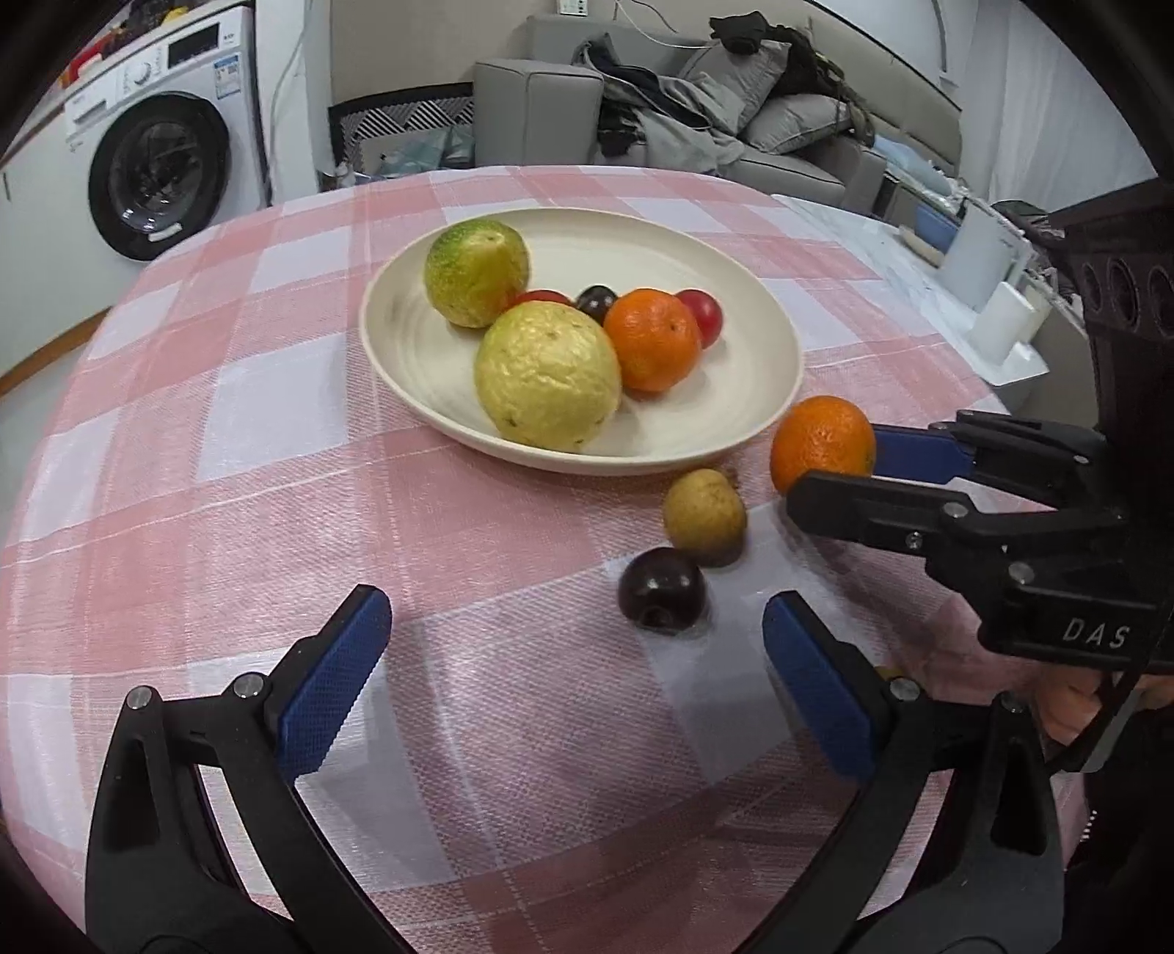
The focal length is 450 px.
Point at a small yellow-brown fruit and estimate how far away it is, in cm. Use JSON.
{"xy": [704, 517], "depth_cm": 12.8}
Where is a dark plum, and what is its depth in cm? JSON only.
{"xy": [662, 589], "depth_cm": 11.5}
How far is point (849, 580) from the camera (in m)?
0.141
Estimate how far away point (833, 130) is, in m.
1.056
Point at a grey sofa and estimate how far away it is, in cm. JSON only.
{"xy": [535, 102], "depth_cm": 75.7}
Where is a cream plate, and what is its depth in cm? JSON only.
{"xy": [412, 352], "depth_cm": 18.2}
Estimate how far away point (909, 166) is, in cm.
127.0
